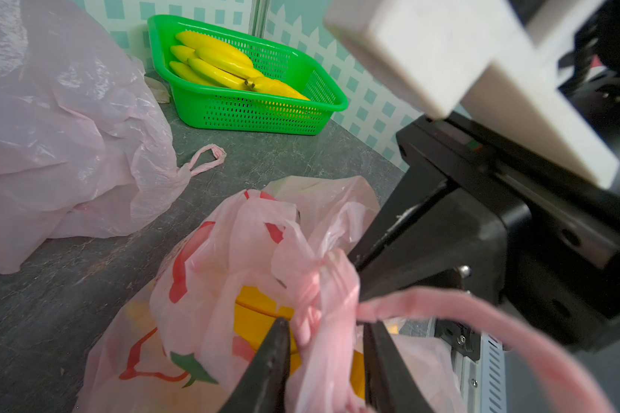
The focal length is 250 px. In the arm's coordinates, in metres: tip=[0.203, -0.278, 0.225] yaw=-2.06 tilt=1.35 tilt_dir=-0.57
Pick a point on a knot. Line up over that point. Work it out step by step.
Knot: pixel (320, 293)
Where the gripper would land: (325, 345)
Offset right in the picture ~ -0.009 m
Offset up in the picture ~ 0.008 m
Picture right, in the arm's axes = (cos(yaw), sin(yaw)) = (cos(-2.06), sin(-2.06)) = (-0.470, -0.883)
Picture up, in the arm's axes = (-sin(yaw), cos(yaw)) = (0.883, -0.470)
Move = offset right * picture right + offset up * picture up = -0.009 * (-0.470, -0.883) + 0.008 * (0.883, -0.470) = (0.011, 0.004) m
New position = tip + move = (0.203, -0.278) + (0.011, 0.004) = (0.214, -0.274) m
Distance to move = sqrt(0.011**2 + 0.004**2) = 0.012 m
Lined up before the move (within 0.02 m)? 0.012 < 0.02, so yes
